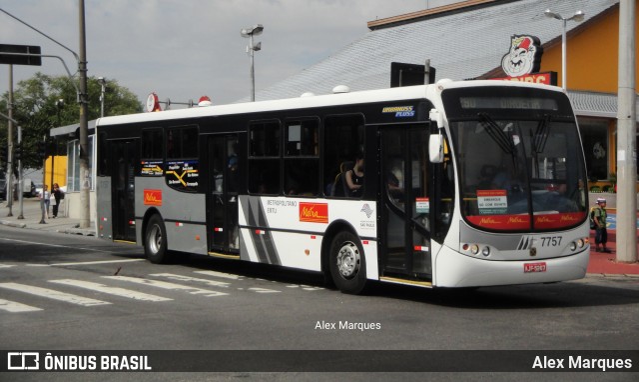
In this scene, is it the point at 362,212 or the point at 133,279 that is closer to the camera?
the point at 362,212

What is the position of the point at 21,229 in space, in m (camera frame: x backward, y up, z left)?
(-36.78, -1.54, 11.94)

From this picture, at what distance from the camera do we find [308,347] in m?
9.19

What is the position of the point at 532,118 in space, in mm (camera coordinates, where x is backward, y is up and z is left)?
(-12594, 993, -2924)

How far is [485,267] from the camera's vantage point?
11.9 m

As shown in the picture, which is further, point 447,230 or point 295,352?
point 447,230

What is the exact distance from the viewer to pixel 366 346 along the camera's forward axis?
30.4ft

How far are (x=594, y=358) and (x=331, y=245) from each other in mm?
6062

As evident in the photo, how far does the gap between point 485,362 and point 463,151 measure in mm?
4250

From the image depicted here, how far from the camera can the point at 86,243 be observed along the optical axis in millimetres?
26203

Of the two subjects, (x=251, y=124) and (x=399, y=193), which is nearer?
(x=399, y=193)

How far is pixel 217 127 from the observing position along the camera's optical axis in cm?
1689

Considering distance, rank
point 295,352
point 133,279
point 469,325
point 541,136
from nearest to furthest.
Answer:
point 295,352 → point 469,325 → point 541,136 → point 133,279

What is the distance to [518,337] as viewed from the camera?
977cm

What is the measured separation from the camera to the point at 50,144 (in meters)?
38.9

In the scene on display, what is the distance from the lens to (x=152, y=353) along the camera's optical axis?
8.88 m

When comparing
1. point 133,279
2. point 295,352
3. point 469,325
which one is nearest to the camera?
point 295,352

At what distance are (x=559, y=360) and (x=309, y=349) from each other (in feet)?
7.87

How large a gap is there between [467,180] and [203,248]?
678 cm

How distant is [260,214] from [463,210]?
4729 millimetres

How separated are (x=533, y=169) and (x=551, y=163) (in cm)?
40

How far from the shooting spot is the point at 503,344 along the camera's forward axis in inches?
367

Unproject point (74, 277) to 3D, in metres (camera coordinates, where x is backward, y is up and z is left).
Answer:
(-16.14, -1.52, 4.31)
